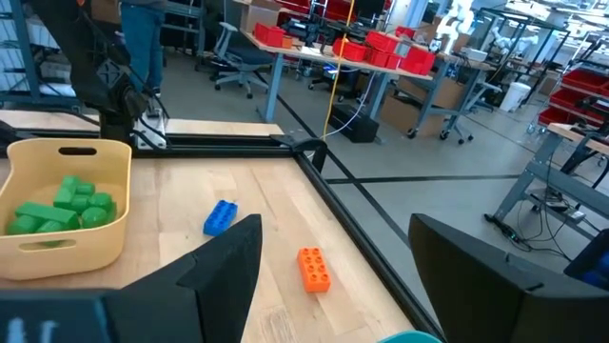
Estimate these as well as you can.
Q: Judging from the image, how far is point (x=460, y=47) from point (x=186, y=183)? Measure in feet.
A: about 11.2 ft
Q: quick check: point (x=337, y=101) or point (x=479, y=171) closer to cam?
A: point (x=479, y=171)
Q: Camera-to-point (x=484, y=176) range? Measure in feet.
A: about 10.1 ft
